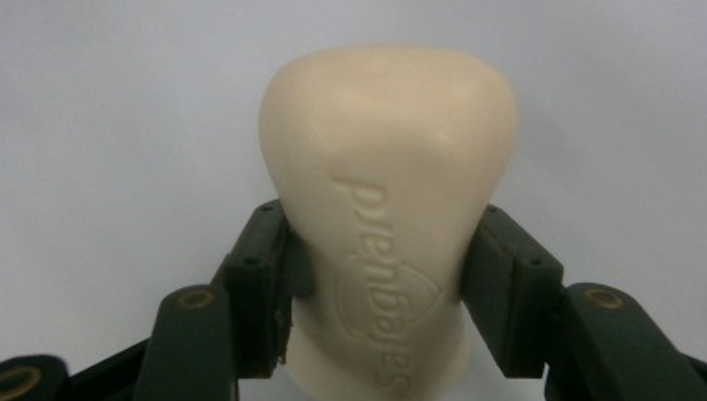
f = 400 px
Of pixel 501,342 and pixel 514,176, is the latter farther from the camera? yes
Is the cream soap bar at 388,165 more than 30 millimetres from where the picture was taken? yes
Check: pixel 270,246 nearer than 200 millimetres to camera? yes
depth of pixel 408,72
In millimeters, please. Reply in plain English. Close to 71 millimetres.
For this image, is the camera closer to pixel 133,200 or not, when compared with pixel 329,72? no
Could you tell me how far apart pixel 514,176 and the cream soap bar at 388,165 really are in millimeters? Reply in plain English. Around 72 millimetres, point to point.
Work out how far pixel 534,243 is from pixel 133,200. In millimeters, please. Reply in plain English. About 120 millimetres, straight-line.
Please report the distance between the lens and pixel 534,243. In millimeters, please. Reply in plain English. Roughly 78 millimetres from the viewpoint.
